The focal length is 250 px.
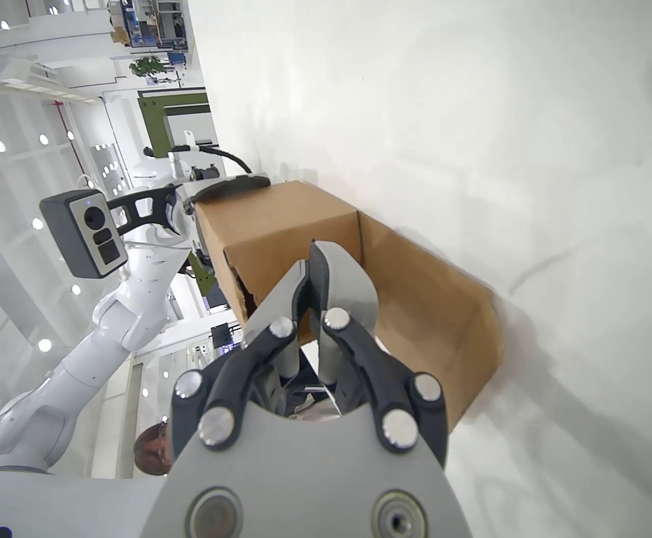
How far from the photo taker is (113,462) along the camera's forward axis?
3532 mm

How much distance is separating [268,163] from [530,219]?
26.6 cm

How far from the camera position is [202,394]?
2.50 inches

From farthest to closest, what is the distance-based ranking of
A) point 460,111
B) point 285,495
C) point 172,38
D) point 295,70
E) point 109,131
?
point 109,131 → point 172,38 → point 295,70 → point 460,111 → point 285,495

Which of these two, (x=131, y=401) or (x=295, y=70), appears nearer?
(x=295, y=70)

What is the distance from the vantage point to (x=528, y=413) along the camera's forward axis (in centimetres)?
7.8

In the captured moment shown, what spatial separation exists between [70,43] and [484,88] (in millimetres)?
7350

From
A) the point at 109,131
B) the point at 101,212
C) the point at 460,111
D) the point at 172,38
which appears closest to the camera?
the point at 460,111

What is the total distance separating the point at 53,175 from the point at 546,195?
7.685 m

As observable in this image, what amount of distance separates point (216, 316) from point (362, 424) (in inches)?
276.82

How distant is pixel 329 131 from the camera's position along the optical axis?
143mm

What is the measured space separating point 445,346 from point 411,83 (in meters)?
0.106

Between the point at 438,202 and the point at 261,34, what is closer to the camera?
the point at 438,202

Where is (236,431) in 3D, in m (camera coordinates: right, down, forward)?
(-0.018, 0.039, 0.053)

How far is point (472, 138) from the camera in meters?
0.071

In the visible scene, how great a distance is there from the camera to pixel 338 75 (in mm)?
119

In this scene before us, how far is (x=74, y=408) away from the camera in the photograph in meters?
0.417

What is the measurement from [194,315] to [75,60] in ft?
19.627

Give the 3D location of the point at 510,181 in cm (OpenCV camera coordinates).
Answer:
(5.4, -2.1, 6.5)

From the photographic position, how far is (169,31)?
440.3 cm

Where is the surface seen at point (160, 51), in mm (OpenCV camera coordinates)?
(-3313, -4327, 4744)

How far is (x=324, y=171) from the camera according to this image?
6.46 inches

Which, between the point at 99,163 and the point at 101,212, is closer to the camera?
the point at 101,212
